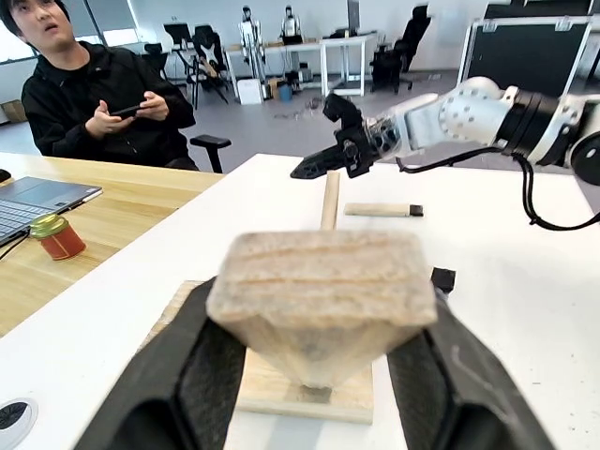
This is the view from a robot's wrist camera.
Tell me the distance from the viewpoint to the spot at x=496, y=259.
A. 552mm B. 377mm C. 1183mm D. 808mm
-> B.
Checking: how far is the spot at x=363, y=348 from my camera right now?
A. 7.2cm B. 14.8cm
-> A.
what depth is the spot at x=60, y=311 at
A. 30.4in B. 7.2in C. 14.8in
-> C.
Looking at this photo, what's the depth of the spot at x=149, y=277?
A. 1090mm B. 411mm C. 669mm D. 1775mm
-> B.
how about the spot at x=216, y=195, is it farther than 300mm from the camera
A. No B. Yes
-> B.
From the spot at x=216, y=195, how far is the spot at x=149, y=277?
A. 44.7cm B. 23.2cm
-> B.
